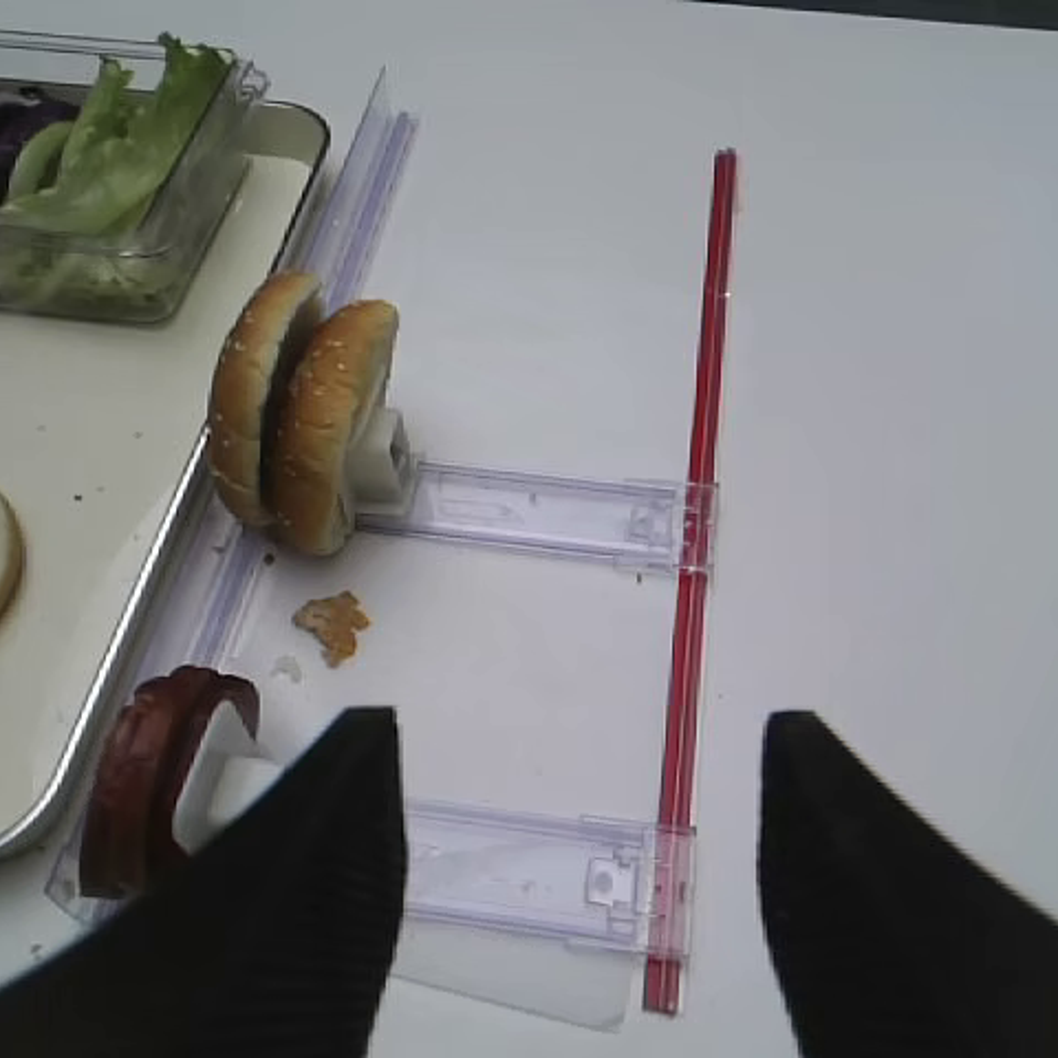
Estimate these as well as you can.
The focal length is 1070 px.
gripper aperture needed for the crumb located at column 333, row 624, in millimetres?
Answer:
The span of the crumb located at column 333, row 624 from edge to edge is 20 mm.
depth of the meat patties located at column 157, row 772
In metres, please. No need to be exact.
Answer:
The meat patties located at column 157, row 772 is at a depth of 0.28 m.
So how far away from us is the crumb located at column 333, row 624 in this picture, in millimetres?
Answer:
Relative to the camera, the crumb located at column 333, row 624 sits at a depth of 376 mm.
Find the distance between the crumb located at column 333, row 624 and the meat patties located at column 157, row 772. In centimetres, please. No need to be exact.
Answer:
The distance from the crumb located at column 333, row 624 to the meat patties located at column 157, row 772 is 10 cm.
